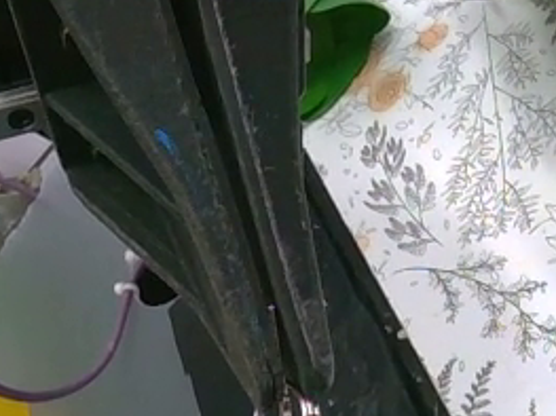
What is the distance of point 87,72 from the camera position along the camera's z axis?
17.4 cm

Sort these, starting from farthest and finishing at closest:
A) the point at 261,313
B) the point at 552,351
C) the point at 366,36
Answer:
the point at 366,36
the point at 552,351
the point at 261,313

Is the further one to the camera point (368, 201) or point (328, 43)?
point (328, 43)

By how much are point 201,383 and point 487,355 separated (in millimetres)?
194

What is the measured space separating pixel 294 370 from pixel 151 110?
51 millimetres

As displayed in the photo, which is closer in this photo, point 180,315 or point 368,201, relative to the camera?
point 368,201

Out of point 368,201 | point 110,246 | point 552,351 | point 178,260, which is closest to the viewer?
point 178,260

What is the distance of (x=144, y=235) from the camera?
178mm

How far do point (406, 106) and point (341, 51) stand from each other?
0.087m

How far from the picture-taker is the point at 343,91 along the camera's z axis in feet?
1.741

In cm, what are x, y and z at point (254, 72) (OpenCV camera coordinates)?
(-0.4, -2.2, 14.3)

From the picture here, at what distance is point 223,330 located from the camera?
0.490 feet

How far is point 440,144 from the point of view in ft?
1.454

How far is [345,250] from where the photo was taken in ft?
1.494

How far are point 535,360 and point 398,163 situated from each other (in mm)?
158

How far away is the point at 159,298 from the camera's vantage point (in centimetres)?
56.1

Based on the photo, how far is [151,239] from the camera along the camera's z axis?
177 mm

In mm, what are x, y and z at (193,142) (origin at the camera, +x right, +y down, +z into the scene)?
(-14, -11, 141)

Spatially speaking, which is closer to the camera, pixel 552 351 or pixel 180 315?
pixel 552 351

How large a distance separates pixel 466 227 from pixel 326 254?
0.092 m

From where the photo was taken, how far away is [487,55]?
45.4cm

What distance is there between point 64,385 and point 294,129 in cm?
50.6

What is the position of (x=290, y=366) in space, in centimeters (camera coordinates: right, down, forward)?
(0.2, 2.8, 14.5)
